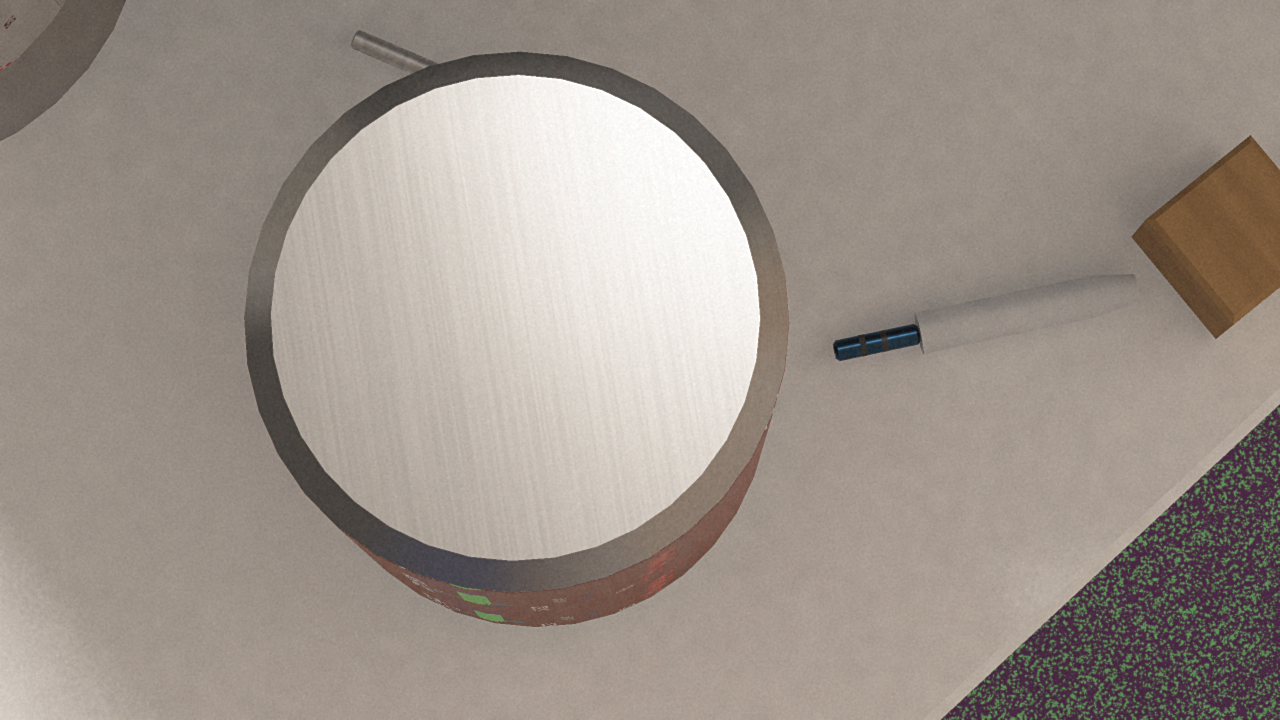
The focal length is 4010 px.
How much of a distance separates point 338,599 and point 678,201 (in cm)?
13.2

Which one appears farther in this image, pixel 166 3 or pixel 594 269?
pixel 166 3

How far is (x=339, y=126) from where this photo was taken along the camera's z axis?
1.794 feet

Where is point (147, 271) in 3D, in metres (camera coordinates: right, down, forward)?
(-0.080, -0.014, 0.653)

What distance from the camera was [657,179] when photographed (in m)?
0.54

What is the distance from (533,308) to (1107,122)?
5.87 inches

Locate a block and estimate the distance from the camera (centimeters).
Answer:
[1221, 237], 63.1 centimeters

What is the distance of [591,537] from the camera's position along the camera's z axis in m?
0.54

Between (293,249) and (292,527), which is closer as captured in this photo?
(293,249)

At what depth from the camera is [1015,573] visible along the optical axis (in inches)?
25.46

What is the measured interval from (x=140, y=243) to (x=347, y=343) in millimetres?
121

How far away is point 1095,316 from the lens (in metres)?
0.65

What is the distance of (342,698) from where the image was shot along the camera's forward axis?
0.65m

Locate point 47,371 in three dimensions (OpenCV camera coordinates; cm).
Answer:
(-9.6, 0.2, 65.1)

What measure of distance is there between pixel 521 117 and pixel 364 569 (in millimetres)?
126

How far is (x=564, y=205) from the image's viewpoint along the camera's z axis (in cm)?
54.2

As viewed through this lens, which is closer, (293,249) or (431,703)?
(293,249)

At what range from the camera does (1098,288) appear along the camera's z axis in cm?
64.5
